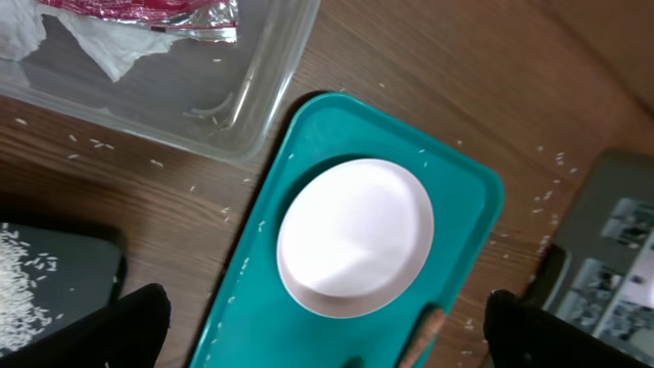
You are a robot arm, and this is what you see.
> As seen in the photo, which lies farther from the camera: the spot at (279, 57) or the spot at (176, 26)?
The spot at (279, 57).
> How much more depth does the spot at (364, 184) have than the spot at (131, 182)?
7.3 centimetres.
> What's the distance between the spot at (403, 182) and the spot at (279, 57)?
19.0 centimetres.
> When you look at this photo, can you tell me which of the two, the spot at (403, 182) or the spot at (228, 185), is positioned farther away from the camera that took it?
The spot at (403, 182).
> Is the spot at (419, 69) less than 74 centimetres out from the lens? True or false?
True.
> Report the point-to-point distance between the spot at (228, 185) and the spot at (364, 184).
14.3 centimetres.
